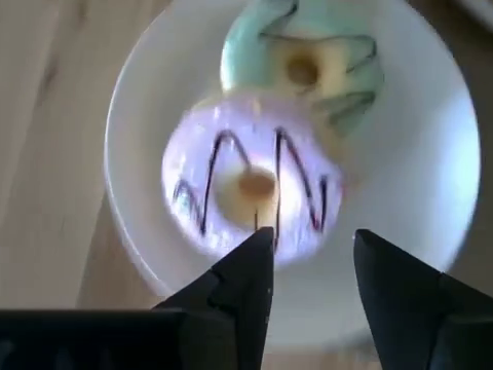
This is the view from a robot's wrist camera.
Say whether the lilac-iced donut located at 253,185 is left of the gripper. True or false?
true
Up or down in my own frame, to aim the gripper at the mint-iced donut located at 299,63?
Go up.
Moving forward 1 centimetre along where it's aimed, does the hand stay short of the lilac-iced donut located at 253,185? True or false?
true
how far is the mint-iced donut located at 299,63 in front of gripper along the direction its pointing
The mint-iced donut located at 299,63 is 3.2 inches ahead.
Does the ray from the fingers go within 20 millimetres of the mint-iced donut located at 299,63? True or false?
false
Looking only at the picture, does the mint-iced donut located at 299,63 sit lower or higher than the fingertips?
In the picture, the mint-iced donut located at 299,63 appears higher than the fingertips.
